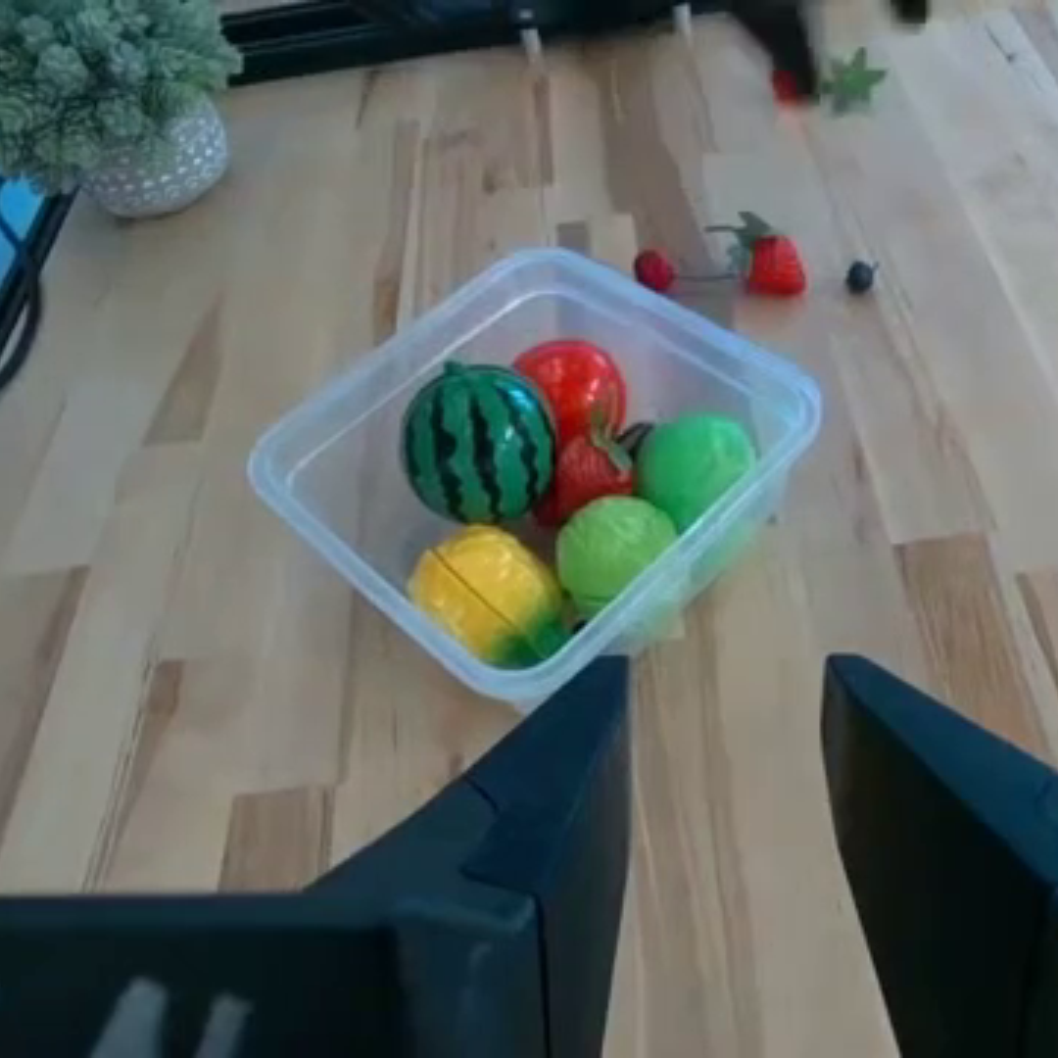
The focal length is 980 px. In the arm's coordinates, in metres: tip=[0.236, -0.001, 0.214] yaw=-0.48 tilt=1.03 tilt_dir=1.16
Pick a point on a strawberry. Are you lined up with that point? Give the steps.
Strawberry: pixel (595, 465)
Spot straight below the gripper: below the image
Gap right in the image ~ -0.055 m
Gap up in the image ~ 0.201 m
Image right, in the arm's axes = (cos(yaw), sin(yaw)) = (cos(-0.48), sin(-0.48)) = (0.887, -0.462)
Image up, in the arm's axes = (-sin(yaw), cos(yaw)) = (0.462, 0.887)
Move = gap right * image right + gap up * image up = -0.055 * (0.887, -0.462) + 0.201 * (0.462, 0.887) = (0.044, 0.204) m
Target = tip + move = (0.236, -0.001) + (0.044, 0.204) = (0.280, 0.203) m
Length of the move = sqrt(0.044**2 + 0.204**2) = 0.209 m
Lined up (within 0.02 m)? 0.209 >= 0.02, so no
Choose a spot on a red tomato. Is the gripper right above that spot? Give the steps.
Red tomato: pixel (577, 377)
Spot straight below the gripper: below the image
Gap right in the image ~ -0.062 m
Gap up in the image ~ 0.241 m
Image right, in the arm's axes = (cos(yaw), sin(yaw)) = (cos(-0.48), sin(-0.48)) = (0.887, -0.462)
Image up, in the arm's axes = (-sin(yaw), cos(yaw)) = (0.462, 0.887)
Move = gap right * image right + gap up * image up = -0.062 * (0.887, -0.462) + 0.241 * (0.462, 0.887) = (0.056, 0.242) m
Target = tip + move = (0.236, -0.001) + (0.056, 0.242) = (0.292, 0.241) m
Length of the move = sqrt(0.056**2 + 0.242**2) = 0.248 m
Lined up (within 0.02 m)? 0.248 >= 0.02, so no
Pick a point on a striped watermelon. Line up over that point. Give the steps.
Striped watermelon: pixel (477, 424)
Spot straight below the gripper: below the image
Gap right in the image ~ -0.098 m
Gap up in the image ~ 0.210 m
Image right, in the arm's axes = (cos(yaw), sin(yaw)) = (cos(-0.48), sin(-0.48)) = (0.887, -0.462)
Image up, in the arm's axes = (-sin(yaw), cos(yaw)) = (0.462, 0.887)
Move = gap right * image right + gap up * image up = -0.098 * (0.887, -0.462) + 0.210 * (0.462, 0.887) = (0.010, 0.232) m
Target = tip + move = (0.236, -0.001) + (0.010, 0.232) = (0.246, 0.231) m
Length of the move = sqrt(0.010**2 + 0.232**2) = 0.232 m
Lined up to begin with (within 0.02 m)? 0.232 >= 0.02, so no
